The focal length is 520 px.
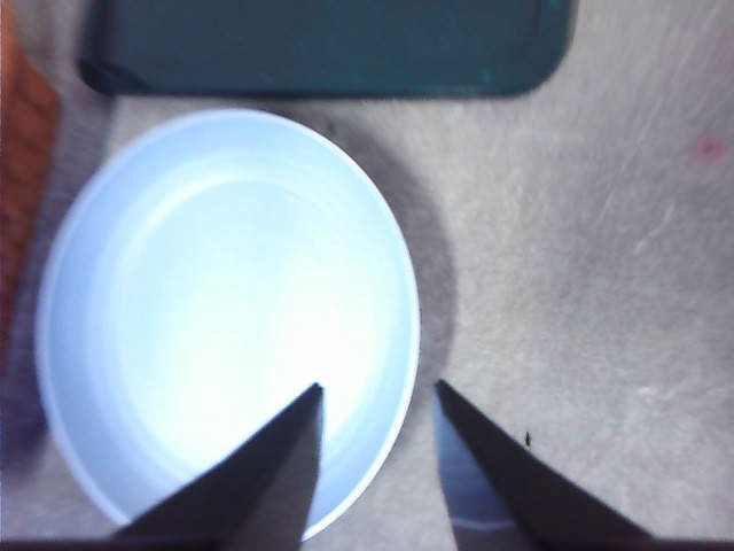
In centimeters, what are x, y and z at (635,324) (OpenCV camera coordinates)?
(10.0, 1.9, 20.2)

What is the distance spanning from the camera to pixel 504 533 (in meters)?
0.07

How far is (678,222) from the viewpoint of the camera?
201 mm

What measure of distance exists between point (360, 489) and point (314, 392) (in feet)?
0.35

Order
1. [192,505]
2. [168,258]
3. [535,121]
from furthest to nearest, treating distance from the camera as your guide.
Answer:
[168,258]
[535,121]
[192,505]

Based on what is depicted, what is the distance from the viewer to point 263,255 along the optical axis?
0.840 feet

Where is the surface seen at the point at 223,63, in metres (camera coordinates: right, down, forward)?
(-0.079, -0.108, 0.268)

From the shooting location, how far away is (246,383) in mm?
252

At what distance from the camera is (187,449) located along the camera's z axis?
0.847ft

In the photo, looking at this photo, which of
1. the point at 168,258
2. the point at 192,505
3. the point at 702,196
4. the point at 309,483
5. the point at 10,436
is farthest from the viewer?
the point at 10,436

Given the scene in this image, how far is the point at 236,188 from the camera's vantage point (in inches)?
10.42

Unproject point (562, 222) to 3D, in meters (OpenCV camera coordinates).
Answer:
(0.076, -0.021, 0.213)

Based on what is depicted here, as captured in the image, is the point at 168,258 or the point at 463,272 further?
the point at 168,258

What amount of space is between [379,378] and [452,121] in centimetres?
12.0

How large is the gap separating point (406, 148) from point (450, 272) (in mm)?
61

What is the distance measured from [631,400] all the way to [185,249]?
219 mm

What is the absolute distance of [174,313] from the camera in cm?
26.9

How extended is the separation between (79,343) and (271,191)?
0.417 ft

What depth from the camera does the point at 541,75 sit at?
21.5 centimetres

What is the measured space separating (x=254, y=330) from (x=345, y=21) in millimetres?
154

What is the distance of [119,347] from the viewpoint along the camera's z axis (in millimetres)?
276

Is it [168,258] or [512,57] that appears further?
[168,258]

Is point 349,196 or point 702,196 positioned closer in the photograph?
point 702,196
